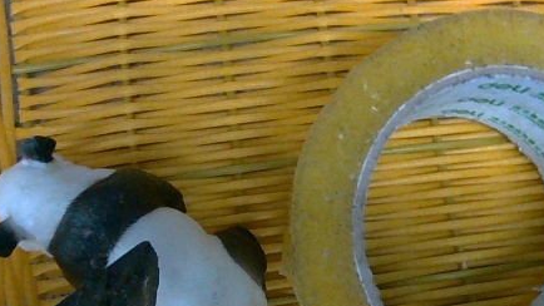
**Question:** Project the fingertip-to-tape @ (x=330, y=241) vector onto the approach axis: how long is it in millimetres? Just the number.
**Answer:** 13

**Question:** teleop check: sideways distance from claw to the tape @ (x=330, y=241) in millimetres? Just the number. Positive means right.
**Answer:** -7

